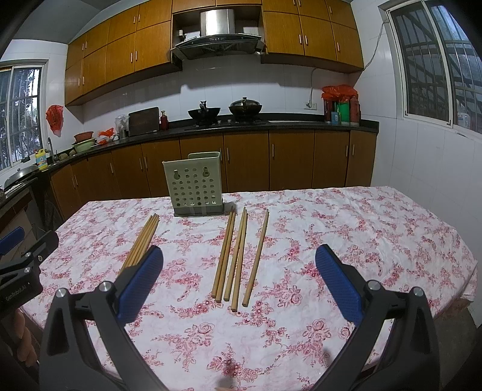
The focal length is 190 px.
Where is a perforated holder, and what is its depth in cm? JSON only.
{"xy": [193, 180], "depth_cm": 41.9}
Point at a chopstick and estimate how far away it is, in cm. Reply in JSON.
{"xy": [265, 224], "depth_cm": 40.6}
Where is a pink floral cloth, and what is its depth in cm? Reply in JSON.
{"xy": [280, 342], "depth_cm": 16.8}
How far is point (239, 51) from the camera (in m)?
1.552
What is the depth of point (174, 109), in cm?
187.3
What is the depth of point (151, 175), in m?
1.604
